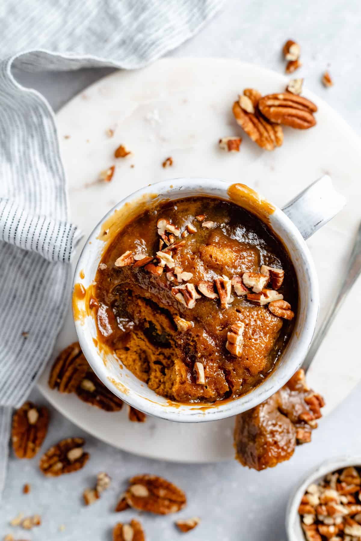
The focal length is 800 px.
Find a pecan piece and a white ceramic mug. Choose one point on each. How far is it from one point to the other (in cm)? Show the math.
Pecan piece: pixel (155, 495), depth ≈ 39.4 cm
White ceramic mug: pixel (300, 258), depth ≈ 29.0 cm
Offset across the image ≈ 12.8 cm
Depth offset = 39.4 − 29.0 = 10.4 cm
Distance = √(offset across the image² + depth offset²) = √(12.8² + 10.4²) = 16.5 cm
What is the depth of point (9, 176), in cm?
35.5
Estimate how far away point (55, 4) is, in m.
0.364
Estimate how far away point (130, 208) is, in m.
0.298
